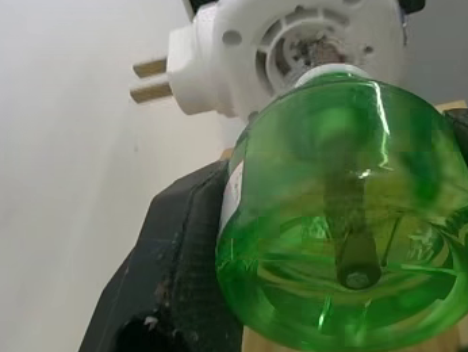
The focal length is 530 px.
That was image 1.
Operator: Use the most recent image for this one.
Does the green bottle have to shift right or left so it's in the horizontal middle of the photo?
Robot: left
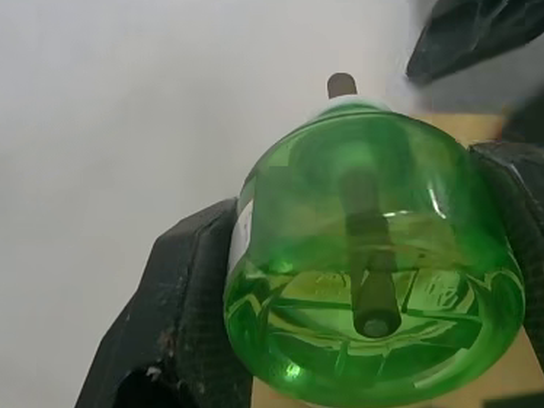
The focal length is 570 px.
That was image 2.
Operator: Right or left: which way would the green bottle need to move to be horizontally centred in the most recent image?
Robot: left
